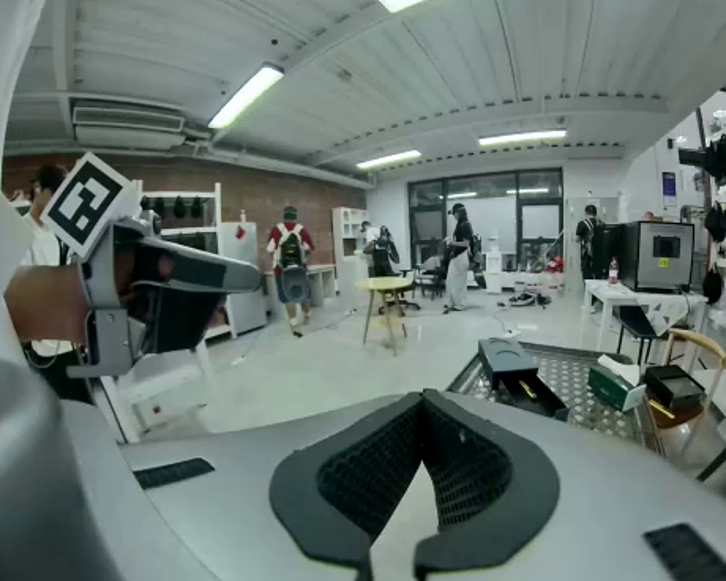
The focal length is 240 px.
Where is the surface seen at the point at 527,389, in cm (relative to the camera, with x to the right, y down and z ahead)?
(48.1, 31.2, 58.2)

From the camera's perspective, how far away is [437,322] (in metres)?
3.065

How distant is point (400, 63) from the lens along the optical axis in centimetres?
175.6

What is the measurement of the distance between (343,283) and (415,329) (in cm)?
262.7

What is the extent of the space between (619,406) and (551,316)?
2.921 meters

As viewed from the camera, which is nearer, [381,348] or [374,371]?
[374,371]

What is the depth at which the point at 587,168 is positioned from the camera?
2.792 meters

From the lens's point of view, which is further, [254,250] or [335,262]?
[335,262]

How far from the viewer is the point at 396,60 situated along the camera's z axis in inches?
67.51

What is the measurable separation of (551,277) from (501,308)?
4.389ft

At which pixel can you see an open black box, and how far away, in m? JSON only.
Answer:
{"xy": [526, 378], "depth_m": 0.613}

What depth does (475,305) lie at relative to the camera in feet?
11.713

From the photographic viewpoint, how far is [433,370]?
6.505 ft

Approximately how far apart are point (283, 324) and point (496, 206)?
4.585 metres

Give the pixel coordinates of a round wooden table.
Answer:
[389, 291]

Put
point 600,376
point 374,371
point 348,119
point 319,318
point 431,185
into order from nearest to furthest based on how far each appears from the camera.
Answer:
point 600,376, point 374,371, point 348,119, point 319,318, point 431,185

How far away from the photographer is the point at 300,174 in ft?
13.808

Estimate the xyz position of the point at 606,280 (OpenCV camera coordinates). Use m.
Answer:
(1.963, -0.057, 1.312)

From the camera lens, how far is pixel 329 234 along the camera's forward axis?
201.21 inches

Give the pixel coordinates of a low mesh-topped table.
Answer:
(600, 406)
